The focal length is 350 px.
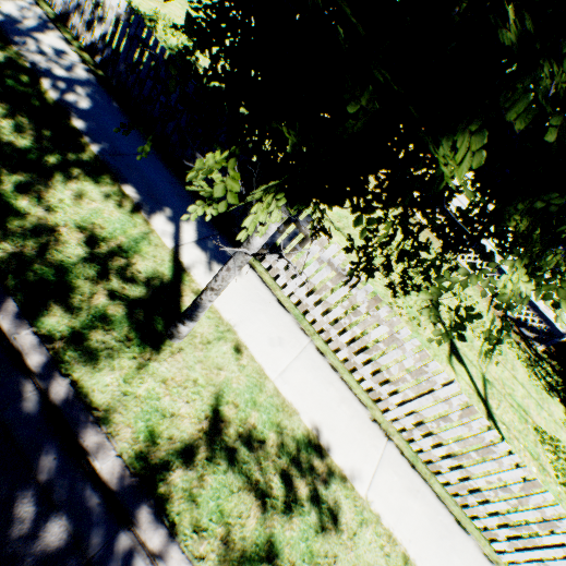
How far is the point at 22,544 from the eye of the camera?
2.41 metres

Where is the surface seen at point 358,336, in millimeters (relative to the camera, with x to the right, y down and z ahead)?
(1370, 973, 6525)

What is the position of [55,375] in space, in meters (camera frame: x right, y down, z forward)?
(-2.00, 0.81, 3.00)

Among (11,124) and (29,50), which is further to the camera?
(29,50)

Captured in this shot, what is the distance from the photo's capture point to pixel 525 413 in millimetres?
9227

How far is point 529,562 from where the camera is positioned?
17.0ft

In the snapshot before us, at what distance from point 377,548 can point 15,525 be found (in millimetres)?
3608

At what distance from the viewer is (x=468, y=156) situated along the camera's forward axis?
124 cm

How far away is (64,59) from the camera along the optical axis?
223 inches

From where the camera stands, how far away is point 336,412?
16.1 feet

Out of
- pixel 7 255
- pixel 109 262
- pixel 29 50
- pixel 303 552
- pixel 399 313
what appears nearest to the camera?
pixel 7 255

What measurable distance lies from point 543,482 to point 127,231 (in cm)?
948

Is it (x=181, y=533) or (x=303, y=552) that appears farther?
(x=303, y=552)

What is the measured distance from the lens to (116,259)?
160 inches

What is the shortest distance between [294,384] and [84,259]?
301 centimetres

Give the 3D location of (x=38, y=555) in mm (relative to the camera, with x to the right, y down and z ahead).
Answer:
(-1713, 1902, 2431)

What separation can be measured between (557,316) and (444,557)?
386cm

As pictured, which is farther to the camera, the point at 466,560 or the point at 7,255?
the point at 466,560

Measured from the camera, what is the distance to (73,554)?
2549 mm

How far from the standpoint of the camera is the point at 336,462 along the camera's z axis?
4.41 meters

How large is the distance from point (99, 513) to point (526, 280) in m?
3.48

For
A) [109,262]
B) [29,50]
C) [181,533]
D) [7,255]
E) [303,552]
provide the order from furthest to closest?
1. [29,50]
2. [109,262]
3. [303,552]
4. [7,255]
5. [181,533]

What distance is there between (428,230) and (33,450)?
14096 mm
